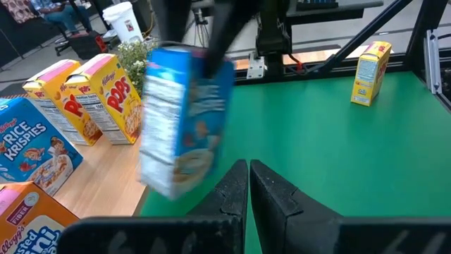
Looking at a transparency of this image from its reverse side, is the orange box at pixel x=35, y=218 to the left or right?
right

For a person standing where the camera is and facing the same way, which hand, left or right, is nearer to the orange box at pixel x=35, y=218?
left

